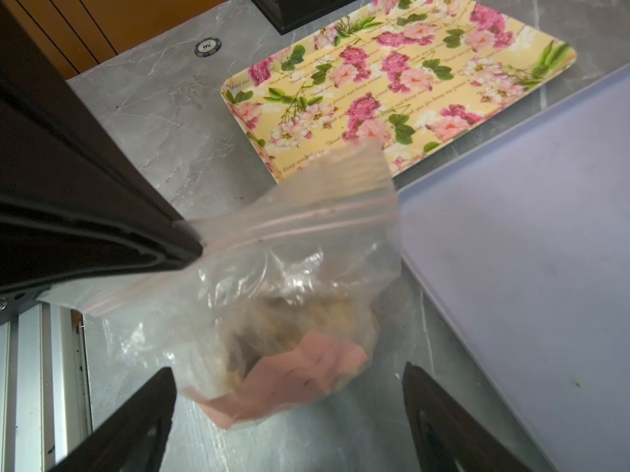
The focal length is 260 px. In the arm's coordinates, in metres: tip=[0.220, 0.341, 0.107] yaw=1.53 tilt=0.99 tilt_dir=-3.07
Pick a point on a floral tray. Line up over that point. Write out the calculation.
Floral tray: pixel (409, 71)
Going straight down, the gripper lands at: (313, 386)
Error right in the image: about 0.113 m
Error up in the image: about 0.273 m
Image right, in the arm's axes = (cos(yaw), sin(yaw)) = (cos(1.53), sin(1.53)) = (0.041, 0.999)
Image up, in the arm's axes = (-sin(yaw), cos(yaw)) = (-0.999, 0.041)
Move = error right * image right + error up * image up = 0.113 * (0.041, 0.999) + 0.273 * (-0.999, 0.041) = (-0.268, 0.124) m
New position = tip + move = (0.220, 0.341) + (-0.268, 0.124) = (-0.048, 0.465) m
Distance to move = sqrt((-0.268)^2 + 0.124^2) = 0.295 m
Lined up already (within 0.02 m)? 0.295 >= 0.02, so no
